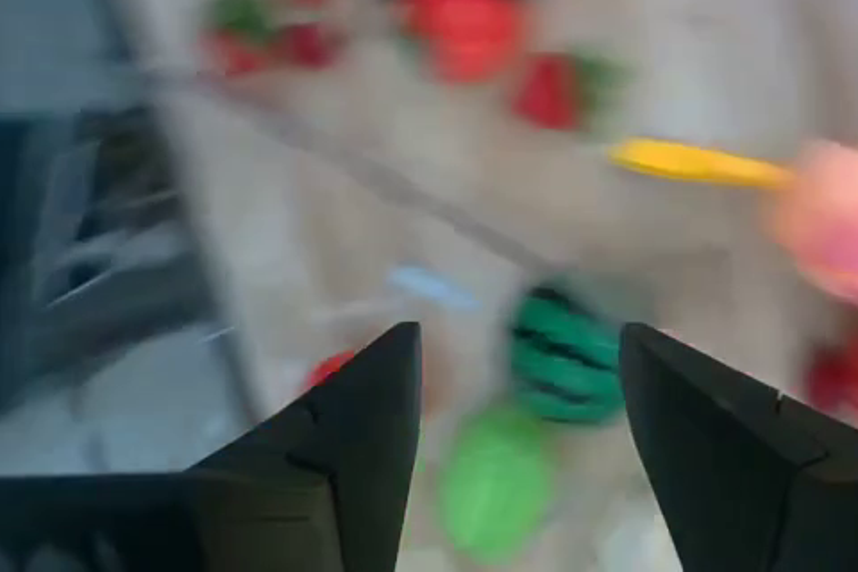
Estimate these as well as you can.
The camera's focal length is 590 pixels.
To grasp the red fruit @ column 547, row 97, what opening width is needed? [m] 0.024m
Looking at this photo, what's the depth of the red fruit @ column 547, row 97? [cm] 22.9cm
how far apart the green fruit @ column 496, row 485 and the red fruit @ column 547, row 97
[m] 0.171m
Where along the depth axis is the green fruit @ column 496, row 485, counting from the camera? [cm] 26.2cm
